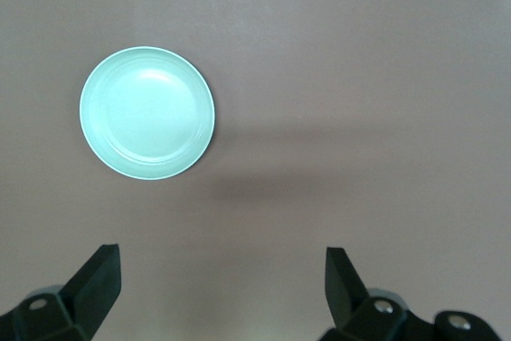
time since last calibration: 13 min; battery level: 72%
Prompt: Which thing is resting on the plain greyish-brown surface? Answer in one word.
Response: Plate

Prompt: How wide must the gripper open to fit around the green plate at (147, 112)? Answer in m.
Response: 0.198 m.

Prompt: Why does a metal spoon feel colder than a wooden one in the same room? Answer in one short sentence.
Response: Metal conducts heat away from your hand faster than wood does.

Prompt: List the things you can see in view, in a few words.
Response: Plate, two black gripper fingers, plain surface

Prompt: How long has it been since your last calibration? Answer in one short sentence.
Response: It has been 13 minutes since my last calibration.

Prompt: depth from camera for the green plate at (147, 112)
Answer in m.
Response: 0.534 m.

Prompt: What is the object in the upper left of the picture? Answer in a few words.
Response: A pale turquoise plate

